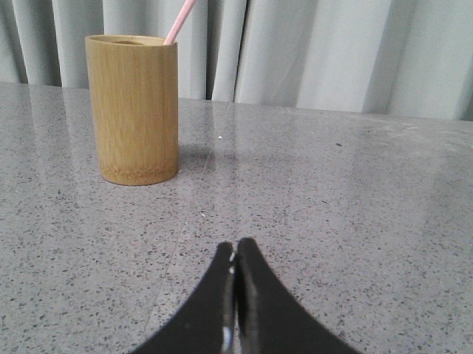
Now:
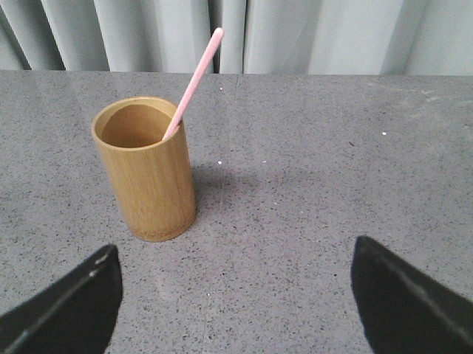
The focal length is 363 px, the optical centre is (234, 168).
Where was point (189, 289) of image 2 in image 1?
[161, 218]
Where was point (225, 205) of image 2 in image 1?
[208, 169]
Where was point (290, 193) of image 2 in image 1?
[277, 167]
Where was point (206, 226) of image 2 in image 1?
[187, 180]
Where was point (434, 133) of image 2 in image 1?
[419, 145]
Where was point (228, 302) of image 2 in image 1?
[206, 231]
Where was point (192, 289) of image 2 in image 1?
[165, 219]
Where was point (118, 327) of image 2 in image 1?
[71, 240]
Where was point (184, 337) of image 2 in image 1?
[149, 252]
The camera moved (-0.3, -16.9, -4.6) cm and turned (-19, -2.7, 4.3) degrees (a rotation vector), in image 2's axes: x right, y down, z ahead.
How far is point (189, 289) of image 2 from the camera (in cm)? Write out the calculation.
Match in image 1: (161, 218)
Lens distortion: small
With the camera's turn undone = (161, 218) rotated by (19, 2.7, -4.3) degrees = (178, 101)
Parallax in y = 101 - 289 = -188 px
Pixels from centre = 101 - 168 = -67 px
Depth = (focal length × move down - pixels from centre × move ahead) / parallax = (363 × (-16.9) - (-67) × (-4.6)) / (-188) = (-6134.7 - 308.2) / (-188) = -6442.9 / (-188) = 34.3 cm
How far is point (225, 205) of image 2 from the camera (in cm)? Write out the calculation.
Match in image 1: (208, 169)
Lens distortion: small
With the camera's turn undone = (208, 169) rotated by (19, 2.7, -4.3) degrees = (220, 46)
Parallax in y = 46 - 205 = -159 px
Pixels from centre = 46 - 168 = -122 px
Depth = (focal length × move down - pixels from centre × move ahead) / parallax = (363 × (-16.9) - (-122) × (-4.6)) / (-159) = (-6134.7 - 561.2) / (-159) = -6695.9 / (-159) = 42.1 cm
